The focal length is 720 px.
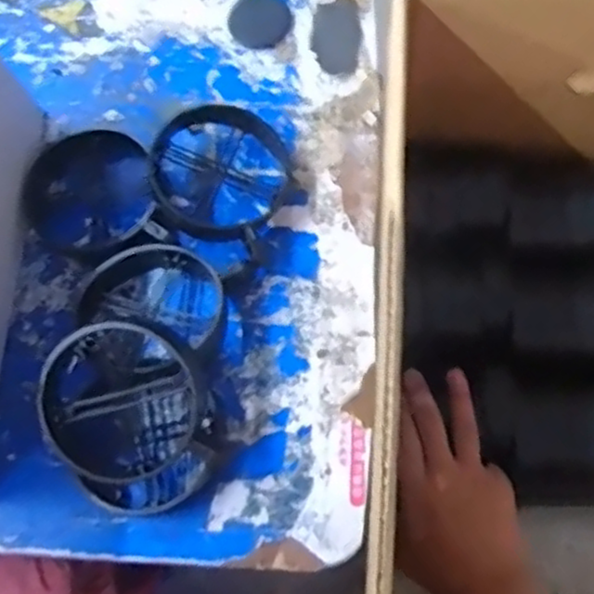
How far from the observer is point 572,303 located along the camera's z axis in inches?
25.04

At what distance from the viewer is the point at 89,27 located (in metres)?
0.600

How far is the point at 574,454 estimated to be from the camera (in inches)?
23.30

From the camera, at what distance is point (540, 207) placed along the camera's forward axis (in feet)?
2.179

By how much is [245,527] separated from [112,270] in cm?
19.6

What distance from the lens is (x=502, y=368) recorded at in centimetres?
62.1

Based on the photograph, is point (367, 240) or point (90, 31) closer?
point (367, 240)

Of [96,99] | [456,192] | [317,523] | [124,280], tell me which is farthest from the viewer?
[456,192]

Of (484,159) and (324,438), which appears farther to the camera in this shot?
(484,159)

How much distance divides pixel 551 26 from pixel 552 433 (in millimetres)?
330

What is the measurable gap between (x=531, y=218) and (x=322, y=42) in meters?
0.252

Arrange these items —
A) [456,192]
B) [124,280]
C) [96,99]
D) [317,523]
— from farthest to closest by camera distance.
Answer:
[456,192] → [96,99] → [124,280] → [317,523]

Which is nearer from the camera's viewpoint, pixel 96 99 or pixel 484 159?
pixel 96 99

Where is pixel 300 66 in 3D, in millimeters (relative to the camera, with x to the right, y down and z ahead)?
(3, -185, 573)

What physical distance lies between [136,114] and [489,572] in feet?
1.425

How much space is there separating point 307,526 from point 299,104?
31.4 cm

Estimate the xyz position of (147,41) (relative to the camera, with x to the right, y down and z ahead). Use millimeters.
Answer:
(-123, -211, 592)

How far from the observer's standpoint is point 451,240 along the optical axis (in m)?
0.647

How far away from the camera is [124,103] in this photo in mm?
578

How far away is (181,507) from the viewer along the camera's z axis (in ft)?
1.604

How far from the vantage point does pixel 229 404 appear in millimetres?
505

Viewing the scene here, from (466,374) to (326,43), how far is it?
302 mm

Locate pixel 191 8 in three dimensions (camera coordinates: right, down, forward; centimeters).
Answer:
(-8.8, -24.0, 59.6)
